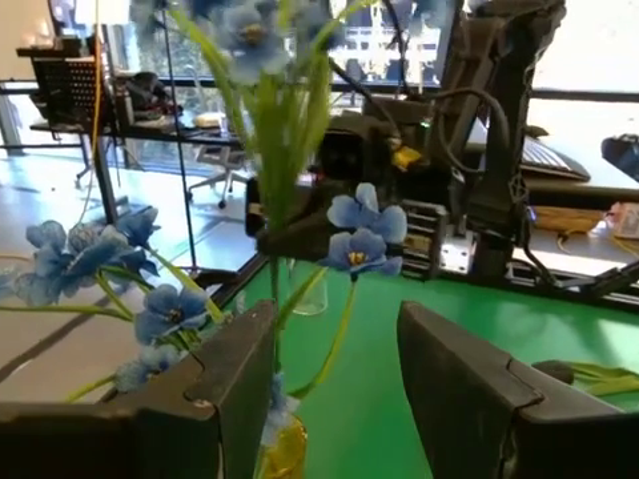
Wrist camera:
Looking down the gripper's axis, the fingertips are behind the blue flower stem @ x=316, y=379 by thirty centimetres.
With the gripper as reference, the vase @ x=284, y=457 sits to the left.
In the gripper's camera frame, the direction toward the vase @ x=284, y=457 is down.
